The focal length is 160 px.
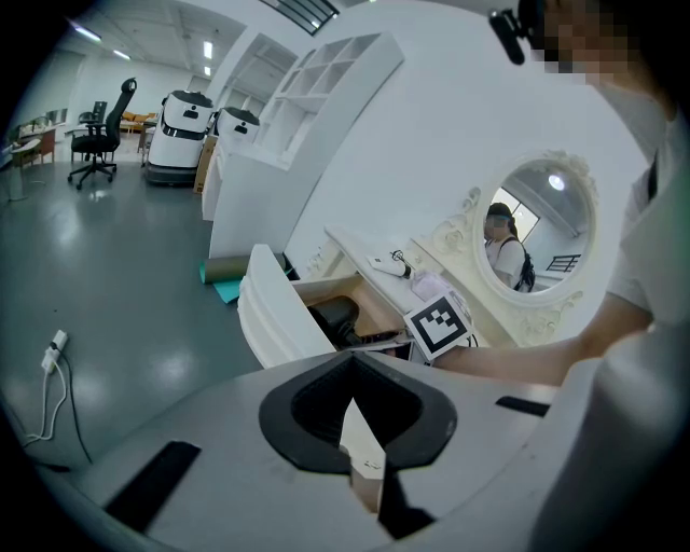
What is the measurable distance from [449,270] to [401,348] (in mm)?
422

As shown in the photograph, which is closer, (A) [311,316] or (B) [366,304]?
(A) [311,316]

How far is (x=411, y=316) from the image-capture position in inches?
7.60

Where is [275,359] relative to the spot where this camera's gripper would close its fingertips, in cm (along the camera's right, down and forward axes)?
(-9.8, 5.4, 7.3)

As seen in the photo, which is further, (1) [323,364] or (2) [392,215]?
(2) [392,215]

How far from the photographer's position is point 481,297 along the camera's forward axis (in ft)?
1.543

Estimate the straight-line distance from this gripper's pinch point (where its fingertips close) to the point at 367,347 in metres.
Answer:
0.131

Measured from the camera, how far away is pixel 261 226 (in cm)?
101.3

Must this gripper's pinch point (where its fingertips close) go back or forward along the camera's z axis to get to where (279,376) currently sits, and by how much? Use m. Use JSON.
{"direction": "back", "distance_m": 0.042}

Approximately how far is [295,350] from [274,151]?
1.678 m

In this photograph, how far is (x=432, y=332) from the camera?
0.177 meters

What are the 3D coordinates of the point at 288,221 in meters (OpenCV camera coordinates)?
(-0.429, -0.392, 1.130)

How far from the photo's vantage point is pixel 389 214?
2.502ft

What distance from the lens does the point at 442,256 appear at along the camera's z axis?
60.7 centimetres

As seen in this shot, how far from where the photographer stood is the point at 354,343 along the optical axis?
10.32 inches

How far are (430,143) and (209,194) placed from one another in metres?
1.597

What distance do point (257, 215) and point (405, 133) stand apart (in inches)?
38.94

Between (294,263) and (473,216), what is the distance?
115.1 cm

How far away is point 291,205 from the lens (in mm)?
1054

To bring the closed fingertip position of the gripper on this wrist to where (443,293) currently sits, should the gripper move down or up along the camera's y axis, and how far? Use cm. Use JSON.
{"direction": "up", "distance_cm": 3.0}

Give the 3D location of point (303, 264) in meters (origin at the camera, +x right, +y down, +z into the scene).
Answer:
(-0.316, -0.073, 1.168)

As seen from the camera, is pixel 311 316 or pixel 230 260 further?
pixel 230 260

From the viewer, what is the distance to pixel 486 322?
44.5cm

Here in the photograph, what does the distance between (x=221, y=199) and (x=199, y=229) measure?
0.646 metres

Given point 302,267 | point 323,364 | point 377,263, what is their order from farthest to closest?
1. point 302,267
2. point 377,263
3. point 323,364

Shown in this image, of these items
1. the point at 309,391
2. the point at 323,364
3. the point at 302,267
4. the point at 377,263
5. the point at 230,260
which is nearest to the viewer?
the point at 309,391

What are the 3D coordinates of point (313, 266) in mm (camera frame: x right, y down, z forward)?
(-104, -24, 498)
